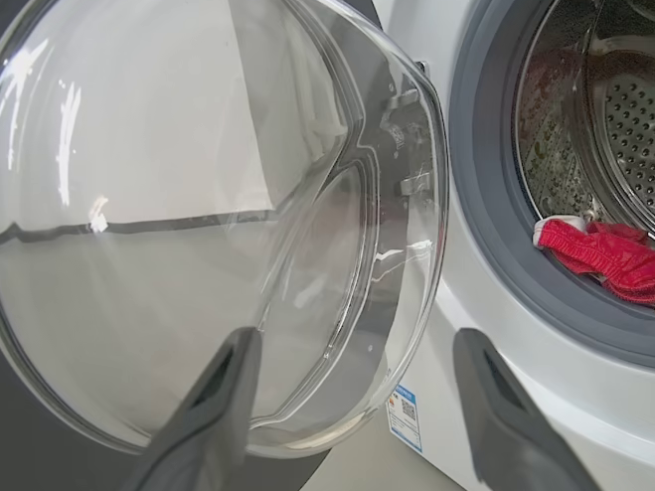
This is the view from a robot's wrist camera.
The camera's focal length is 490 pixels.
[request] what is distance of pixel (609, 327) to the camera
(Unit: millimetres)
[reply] 371 millimetres.
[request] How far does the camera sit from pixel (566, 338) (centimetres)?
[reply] Roughly 40.6 centimetres.
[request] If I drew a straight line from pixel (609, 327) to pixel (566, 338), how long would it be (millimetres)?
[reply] 43 millimetres
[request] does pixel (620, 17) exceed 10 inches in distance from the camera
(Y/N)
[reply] Y
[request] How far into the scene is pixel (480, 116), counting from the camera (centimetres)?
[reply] Maybe 42.6 centimetres.
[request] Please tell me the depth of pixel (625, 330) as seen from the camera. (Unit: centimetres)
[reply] Maybe 36.2 centimetres.
